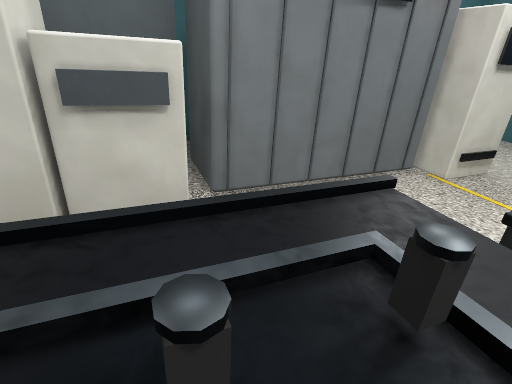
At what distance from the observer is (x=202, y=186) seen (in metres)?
3.138

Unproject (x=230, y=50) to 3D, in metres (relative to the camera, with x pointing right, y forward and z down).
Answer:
(-0.211, 2.454, -1.173)

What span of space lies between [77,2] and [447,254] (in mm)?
3624

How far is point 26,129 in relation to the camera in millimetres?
1543

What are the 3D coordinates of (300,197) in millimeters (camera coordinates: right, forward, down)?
(135, 895, 17)

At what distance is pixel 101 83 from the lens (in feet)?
5.209

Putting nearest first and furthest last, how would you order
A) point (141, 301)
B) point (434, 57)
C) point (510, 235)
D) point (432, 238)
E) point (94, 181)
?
point (432, 238)
point (141, 301)
point (510, 235)
point (94, 181)
point (434, 57)

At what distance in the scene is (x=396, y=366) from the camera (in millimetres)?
399

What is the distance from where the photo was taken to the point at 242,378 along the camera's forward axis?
373mm

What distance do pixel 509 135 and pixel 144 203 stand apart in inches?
275.73

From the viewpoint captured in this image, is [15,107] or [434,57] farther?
[434,57]

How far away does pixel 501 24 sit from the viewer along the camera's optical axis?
300.6 centimetres

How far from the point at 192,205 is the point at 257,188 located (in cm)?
241.1

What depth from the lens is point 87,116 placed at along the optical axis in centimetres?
166.9

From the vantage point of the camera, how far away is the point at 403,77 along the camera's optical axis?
3305 mm

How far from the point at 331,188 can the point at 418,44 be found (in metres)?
3.158

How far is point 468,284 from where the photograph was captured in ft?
1.978

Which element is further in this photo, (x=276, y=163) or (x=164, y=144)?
(x=276, y=163)

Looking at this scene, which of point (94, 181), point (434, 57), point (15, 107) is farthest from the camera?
point (434, 57)

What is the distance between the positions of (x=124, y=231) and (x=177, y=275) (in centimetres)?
29.1

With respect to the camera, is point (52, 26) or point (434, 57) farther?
point (434, 57)

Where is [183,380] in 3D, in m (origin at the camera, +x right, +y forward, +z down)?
(-0.064, 0.262, 0.167)

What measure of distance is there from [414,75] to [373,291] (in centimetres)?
357.1
